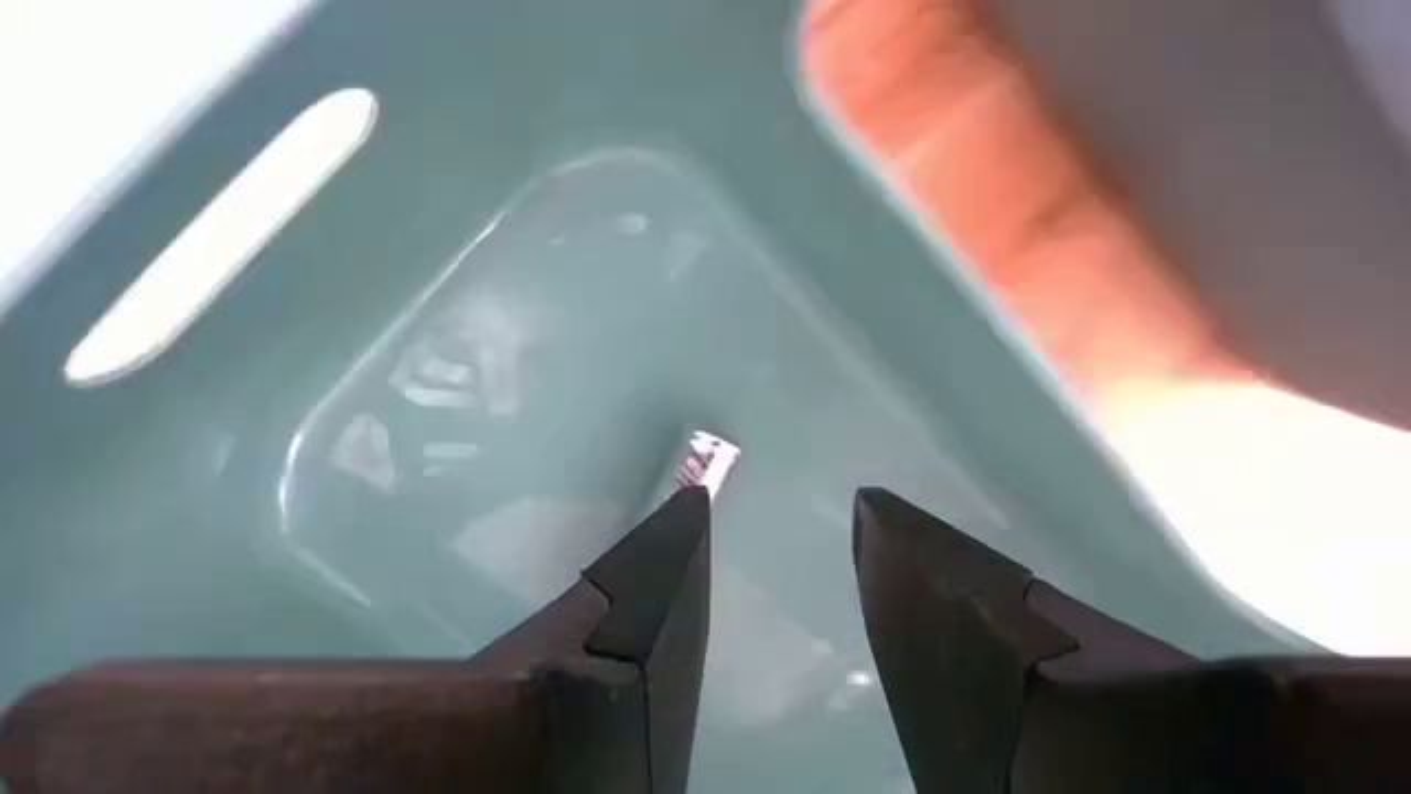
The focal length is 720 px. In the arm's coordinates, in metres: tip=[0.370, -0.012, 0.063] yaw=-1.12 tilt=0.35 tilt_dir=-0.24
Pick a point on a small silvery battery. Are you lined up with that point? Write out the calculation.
Small silvery battery: pixel (706, 462)
Spot straight below the gripper: (710, 475)
Gap right in the image ≈ 0.000 m
Gap up in the image ≈ 0.003 m
Image right, in the arm's axes = (cos(yaw), sin(yaw)) = (cos(-1.12), sin(-1.12)) = (0.436, -0.900)
Image up, in the arm's axes = (-sin(yaw), cos(yaw)) = (0.900, 0.436)
Move = gap right × image right + gap up × image up = 0.000 × (0.436, -0.900) + 0.003 × (0.900, 0.436) = (0.003, 0.001) m
Target = tip + move = (0.370, -0.012) + (0.003, 0.001) = (0.373, -0.011) m
Distance to move = √(0.003² + 0.001²) = 0.003 m
Lined up (within 0.02 m)? 0.003 < 0.02, so yes
